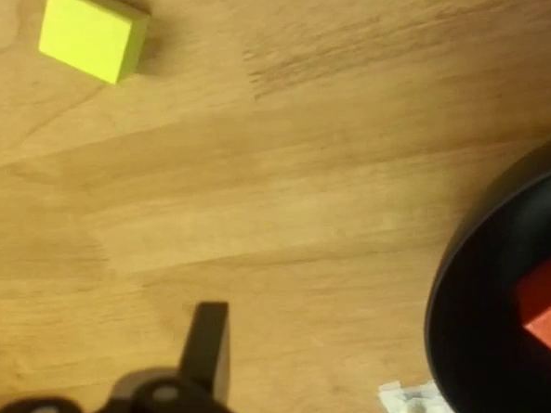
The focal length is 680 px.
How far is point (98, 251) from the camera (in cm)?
37.1
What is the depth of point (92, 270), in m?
0.380
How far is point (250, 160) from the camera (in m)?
0.322
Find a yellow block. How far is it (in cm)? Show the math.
Pixel: (92, 35)
Edge pixels: (43, 10), (142, 54)
Apparent size = sqrt((142 - 43)^2 + (54 - 10)^2) = 108 px
True size: about 4.2 cm
Distance = focal length * true size / apparent size = 680 * 4.2 / 108 = 26.4 cm
